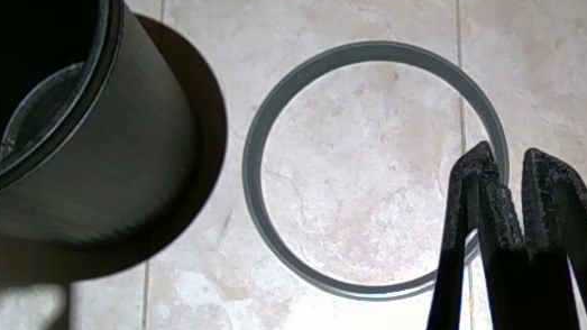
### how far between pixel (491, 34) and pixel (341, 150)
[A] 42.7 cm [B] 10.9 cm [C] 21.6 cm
[C] 21.6 cm

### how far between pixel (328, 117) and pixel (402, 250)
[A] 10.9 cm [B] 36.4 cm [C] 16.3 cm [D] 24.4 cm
[C] 16.3 cm

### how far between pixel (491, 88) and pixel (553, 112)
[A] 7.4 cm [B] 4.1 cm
[A] 7.4 cm

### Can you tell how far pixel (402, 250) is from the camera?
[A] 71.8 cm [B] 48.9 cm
[A] 71.8 cm

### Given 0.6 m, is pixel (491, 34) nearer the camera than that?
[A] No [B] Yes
[A] No

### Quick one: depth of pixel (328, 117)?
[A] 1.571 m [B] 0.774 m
[B] 0.774 m

